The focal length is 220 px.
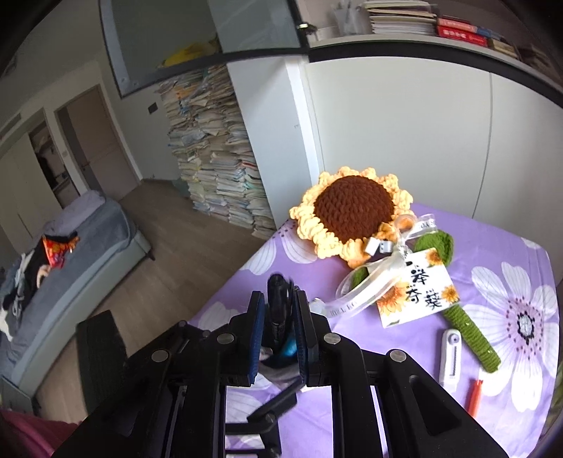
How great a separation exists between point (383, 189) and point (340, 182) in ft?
0.23

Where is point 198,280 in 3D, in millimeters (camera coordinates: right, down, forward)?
(-435, 212, 1089)

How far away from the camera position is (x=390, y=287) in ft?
0.73

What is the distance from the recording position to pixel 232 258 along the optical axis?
1.16m

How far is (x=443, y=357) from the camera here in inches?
6.48

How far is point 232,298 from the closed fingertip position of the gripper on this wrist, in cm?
20.4

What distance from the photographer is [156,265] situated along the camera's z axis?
126.6 centimetres

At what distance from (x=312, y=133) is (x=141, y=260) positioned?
139.6 centimetres

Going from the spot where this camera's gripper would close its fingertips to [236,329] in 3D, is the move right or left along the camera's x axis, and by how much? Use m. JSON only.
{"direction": "left", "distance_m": 0.019}

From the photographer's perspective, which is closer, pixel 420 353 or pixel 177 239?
pixel 420 353

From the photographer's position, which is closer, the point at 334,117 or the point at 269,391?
the point at 269,391

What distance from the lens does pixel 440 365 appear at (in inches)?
6.50

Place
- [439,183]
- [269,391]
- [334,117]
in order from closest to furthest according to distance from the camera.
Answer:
1. [269,391]
2. [439,183]
3. [334,117]

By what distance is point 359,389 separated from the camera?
49mm

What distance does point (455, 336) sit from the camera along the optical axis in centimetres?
16.9

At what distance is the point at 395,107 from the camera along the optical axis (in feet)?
1.38

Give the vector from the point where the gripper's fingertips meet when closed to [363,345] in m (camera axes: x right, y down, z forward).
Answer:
(0.096, 0.084, 0.088)

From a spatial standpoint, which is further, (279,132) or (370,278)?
(279,132)

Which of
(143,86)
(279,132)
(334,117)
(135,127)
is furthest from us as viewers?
(135,127)

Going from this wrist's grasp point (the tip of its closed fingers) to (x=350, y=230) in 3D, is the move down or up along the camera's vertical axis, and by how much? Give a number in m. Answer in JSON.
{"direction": "up", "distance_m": 0.051}

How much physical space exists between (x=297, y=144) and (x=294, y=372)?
62.5 centimetres

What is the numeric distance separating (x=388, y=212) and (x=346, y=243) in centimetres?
8.1

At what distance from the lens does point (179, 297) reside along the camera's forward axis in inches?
40.33

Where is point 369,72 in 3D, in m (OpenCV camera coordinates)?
(0.227, -0.426, 0.390)

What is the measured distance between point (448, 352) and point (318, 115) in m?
0.65

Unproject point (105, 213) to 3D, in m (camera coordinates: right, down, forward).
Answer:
(-1.136, -0.179, 1.068)

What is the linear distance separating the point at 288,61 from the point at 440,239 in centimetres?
56.2
